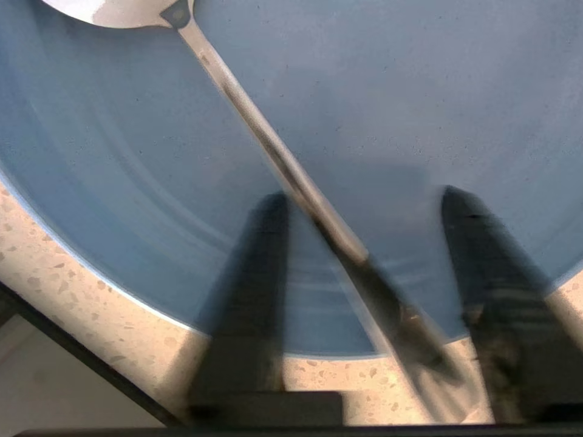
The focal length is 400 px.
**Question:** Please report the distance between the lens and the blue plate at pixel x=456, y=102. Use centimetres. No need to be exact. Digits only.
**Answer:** 11

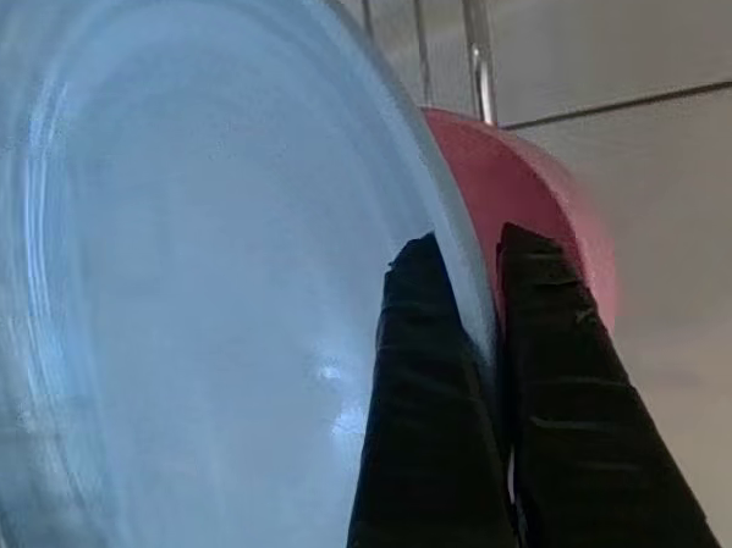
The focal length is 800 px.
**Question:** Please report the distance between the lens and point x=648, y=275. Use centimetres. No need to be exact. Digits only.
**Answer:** 37

